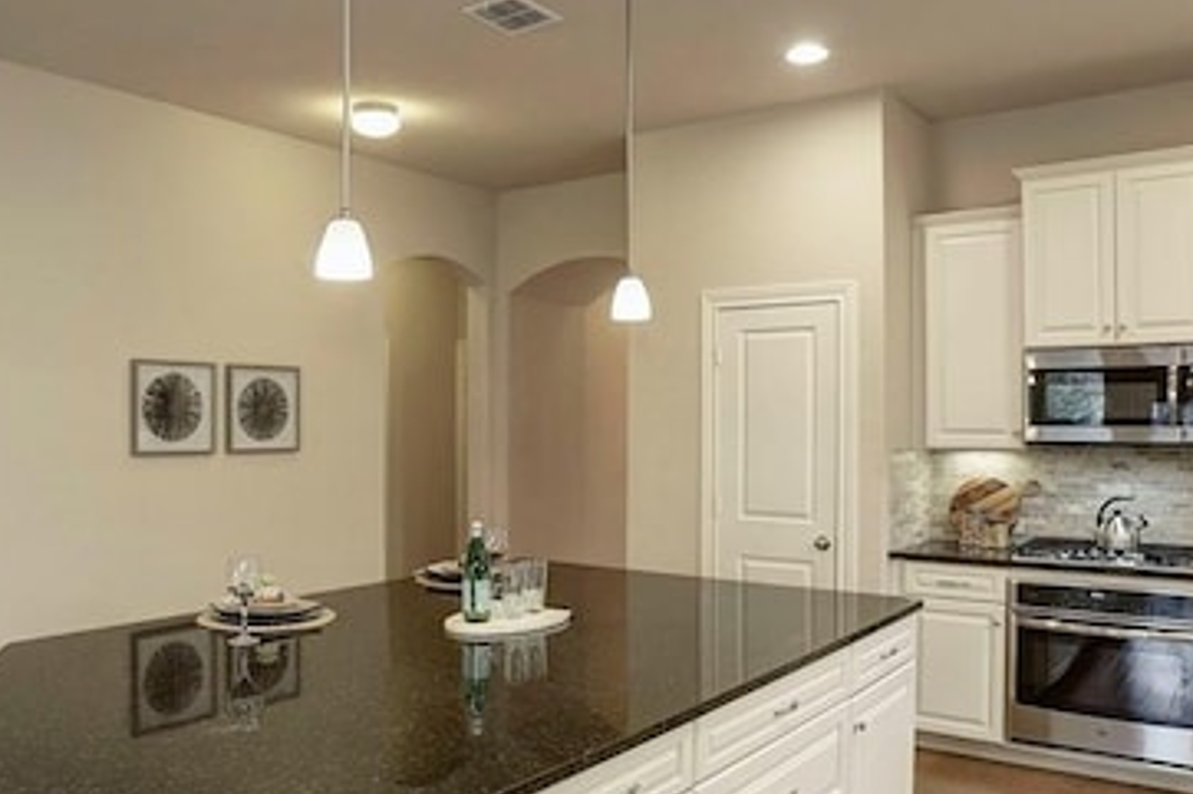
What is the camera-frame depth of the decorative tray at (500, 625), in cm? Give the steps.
Opposite edges: (443, 628), (570, 623)
Real size across the line of sight ≈ 34.4 cm
Size in the image = √((570 − 443)² + (628 − 623)²) = 127 px
Focal length ≈ 1030 px
Depth = focal length × real size ÷ size in the image = 1030 × 34.4 ÷ 127 = 279.0 cm
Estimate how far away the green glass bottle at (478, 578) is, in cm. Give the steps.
Opposite edges: (476, 520), (475, 623)
Real size across the line of sight ≈ 27.7 cm
Size in the image = √((476 − 475)² + (623 − 520)²) = 103 px
Depth = focal length × real size ÷ size in the image = 1030 × 27.7 ÷ 103 = 277.0 cm
